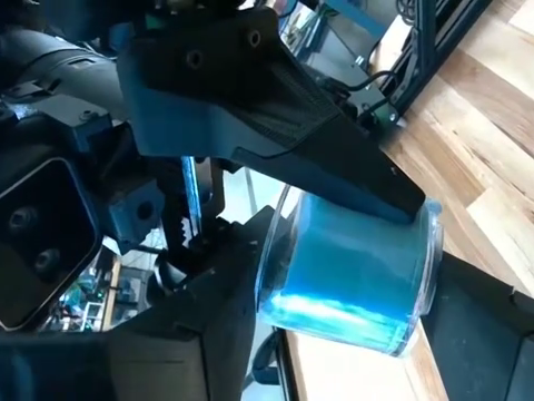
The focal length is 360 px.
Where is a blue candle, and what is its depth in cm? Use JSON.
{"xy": [345, 293], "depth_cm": 9.0}
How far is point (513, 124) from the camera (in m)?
0.41
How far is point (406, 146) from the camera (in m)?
0.56
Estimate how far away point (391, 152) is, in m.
0.59
